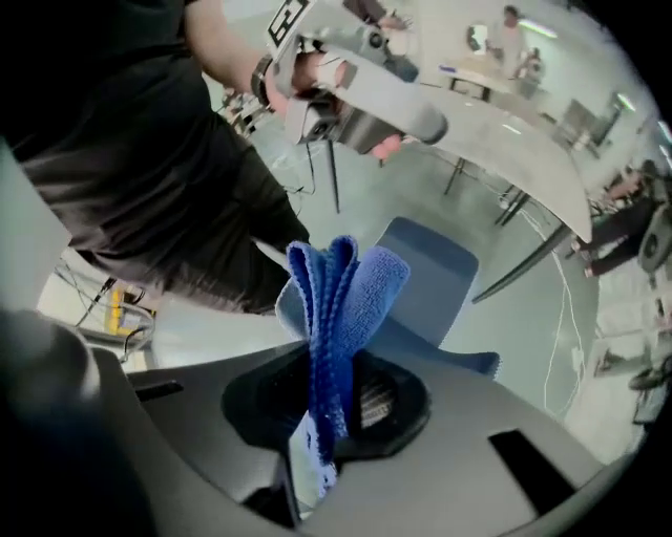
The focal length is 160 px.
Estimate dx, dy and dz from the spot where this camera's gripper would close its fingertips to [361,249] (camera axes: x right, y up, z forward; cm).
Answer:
(18.7, 15.5, 90.8)

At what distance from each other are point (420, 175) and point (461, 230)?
56.8 centimetres

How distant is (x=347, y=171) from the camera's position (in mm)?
1291

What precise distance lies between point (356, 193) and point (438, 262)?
0.903 m

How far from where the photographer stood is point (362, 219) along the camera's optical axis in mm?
1088

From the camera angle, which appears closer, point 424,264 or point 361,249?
point 424,264

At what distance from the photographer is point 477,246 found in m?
0.842

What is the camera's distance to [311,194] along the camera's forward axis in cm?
128.7

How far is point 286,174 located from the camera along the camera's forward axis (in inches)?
57.92

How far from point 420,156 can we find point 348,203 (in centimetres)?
87.6

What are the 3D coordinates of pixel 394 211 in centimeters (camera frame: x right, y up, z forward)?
(42.8, 37.9, 105.5)

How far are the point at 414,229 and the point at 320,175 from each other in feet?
3.690

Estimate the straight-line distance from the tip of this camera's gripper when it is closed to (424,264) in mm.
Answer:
508

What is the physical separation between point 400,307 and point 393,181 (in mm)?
1080

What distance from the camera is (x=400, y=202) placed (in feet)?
3.505

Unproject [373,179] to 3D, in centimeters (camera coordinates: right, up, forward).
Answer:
(32.3, 69.8, 119.4)

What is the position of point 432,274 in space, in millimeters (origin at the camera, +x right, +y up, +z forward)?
(328, -32, 481)

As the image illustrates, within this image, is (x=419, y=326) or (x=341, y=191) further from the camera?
(x=341, y=191)

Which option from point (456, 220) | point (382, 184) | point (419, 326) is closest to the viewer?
point (419, 326)

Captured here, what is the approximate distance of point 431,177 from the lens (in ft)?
3.586

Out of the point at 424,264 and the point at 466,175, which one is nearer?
the point at 424,264

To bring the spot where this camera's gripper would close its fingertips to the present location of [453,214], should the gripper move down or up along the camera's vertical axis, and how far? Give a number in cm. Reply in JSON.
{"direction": "up", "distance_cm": 41.2}

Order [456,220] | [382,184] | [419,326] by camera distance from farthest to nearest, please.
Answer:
[382,184] > [456,220] > [419,326]

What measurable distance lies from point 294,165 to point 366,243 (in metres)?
1.216

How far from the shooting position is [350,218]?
111.7cm

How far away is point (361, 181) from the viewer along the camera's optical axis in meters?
1.211
